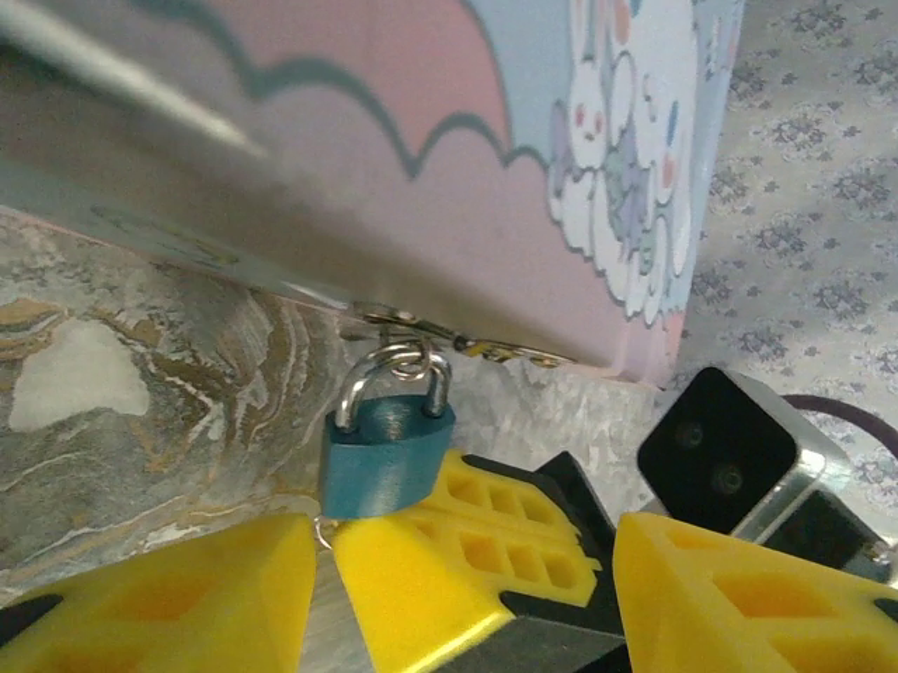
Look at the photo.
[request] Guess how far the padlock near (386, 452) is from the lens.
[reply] 107 mm
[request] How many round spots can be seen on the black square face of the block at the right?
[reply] Two
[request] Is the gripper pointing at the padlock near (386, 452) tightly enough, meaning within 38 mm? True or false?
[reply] True
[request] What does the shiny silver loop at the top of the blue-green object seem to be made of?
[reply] Metal
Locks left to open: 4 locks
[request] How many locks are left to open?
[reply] 4 locks
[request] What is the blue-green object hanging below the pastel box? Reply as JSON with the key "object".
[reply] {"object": "padlock"}
